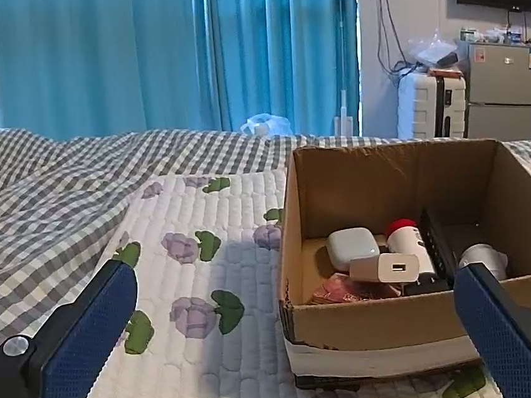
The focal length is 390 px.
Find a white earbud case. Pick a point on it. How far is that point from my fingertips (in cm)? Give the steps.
Where the fingertips would meet: at (294, 255), depth: about 13.1 cm
White earbud case: at (351, 244), depth: about 36.6 cm
Forward = object depth - fingertip depth = 36.6 - 13.1 = 23.5 cm
Right of the fingertips: about 5.5 cm
Down from the fingertips: about 5.2 cm
Straight-line distance = sqrt(forward^2 + right^2 + down^2) = sqrt(23.5^2 + 5.5^2 + 5.2^2) = 24.7 cm
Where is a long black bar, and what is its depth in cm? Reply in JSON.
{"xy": [436, 249], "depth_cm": 33.4}
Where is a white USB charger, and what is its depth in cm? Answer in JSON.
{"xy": [397, 267], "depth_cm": 29.7}
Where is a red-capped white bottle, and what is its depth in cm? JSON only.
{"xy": [405, 237], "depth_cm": 35.3}
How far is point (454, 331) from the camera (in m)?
0.216
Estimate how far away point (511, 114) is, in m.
1.728
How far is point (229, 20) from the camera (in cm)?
221.4
